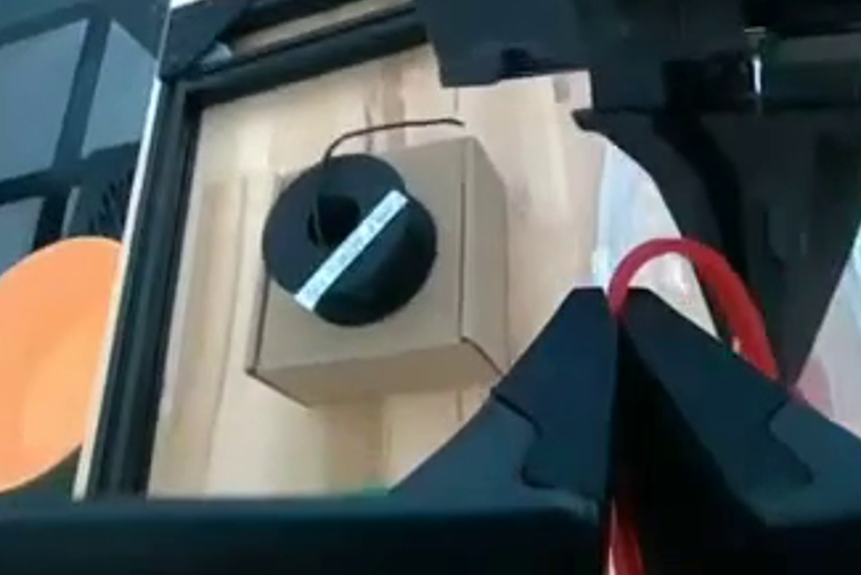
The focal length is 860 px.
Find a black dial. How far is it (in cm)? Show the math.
Location: (369, 263)
Opposite edges: (289, 186), (411, 296)
Apparent span = sqrt((411 - 289)**2 + (296 - 186)**2) = 164 px
Physical span ~ 7.2 cm
Depth = focal length * physical span / apparent span = 860 * 7.2 / 164 = 37.8 cm
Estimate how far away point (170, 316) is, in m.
0.466
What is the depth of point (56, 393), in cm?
53.4
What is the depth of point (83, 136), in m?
1.852
